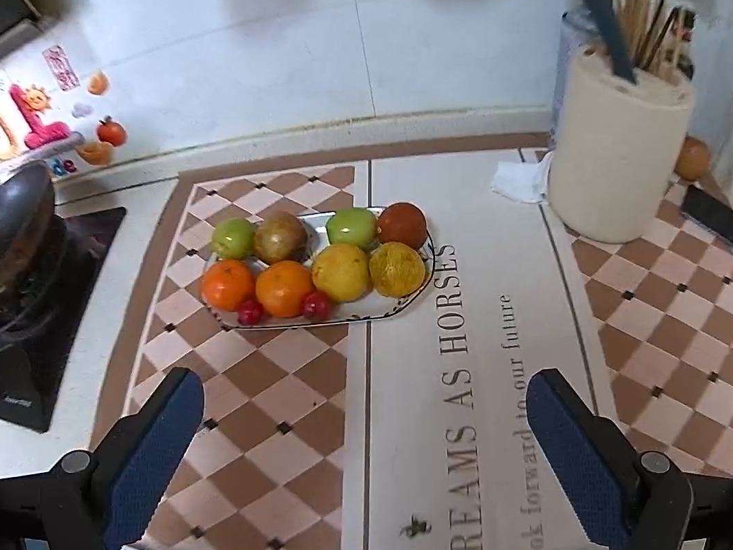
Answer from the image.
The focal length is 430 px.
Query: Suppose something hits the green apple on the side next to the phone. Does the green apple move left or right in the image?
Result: left
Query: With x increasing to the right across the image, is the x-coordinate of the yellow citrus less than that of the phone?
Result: yes
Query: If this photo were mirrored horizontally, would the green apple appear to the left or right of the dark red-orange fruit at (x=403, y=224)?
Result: right
